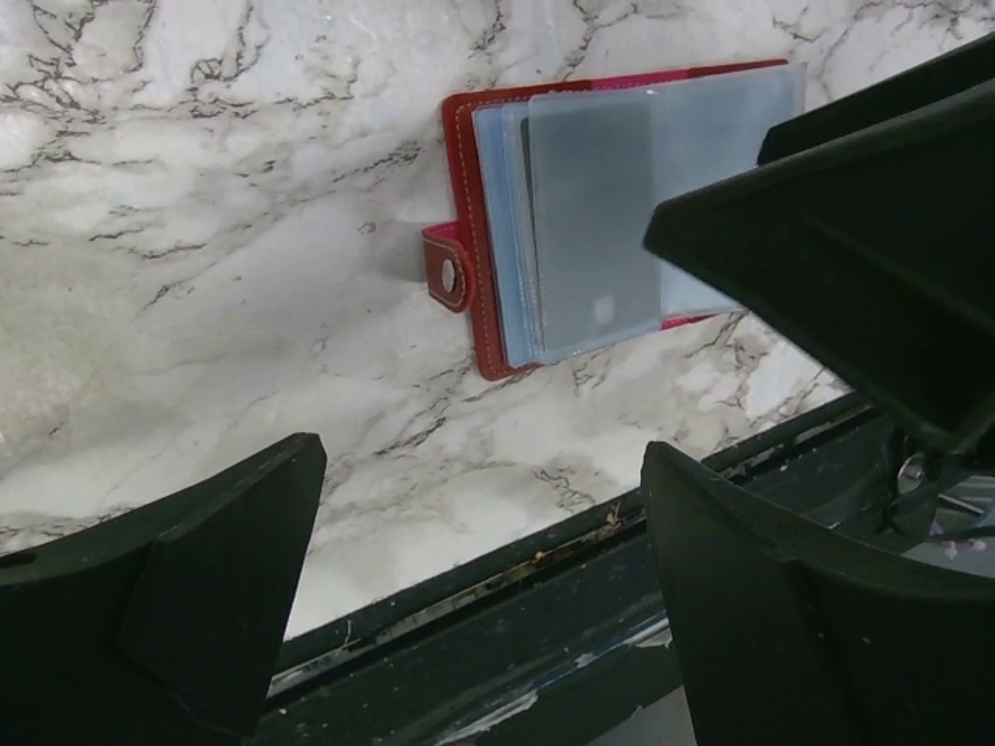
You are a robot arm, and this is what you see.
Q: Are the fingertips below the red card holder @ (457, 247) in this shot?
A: yes
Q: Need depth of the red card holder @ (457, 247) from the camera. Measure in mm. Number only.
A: 178
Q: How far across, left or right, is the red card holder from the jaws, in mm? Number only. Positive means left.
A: 6
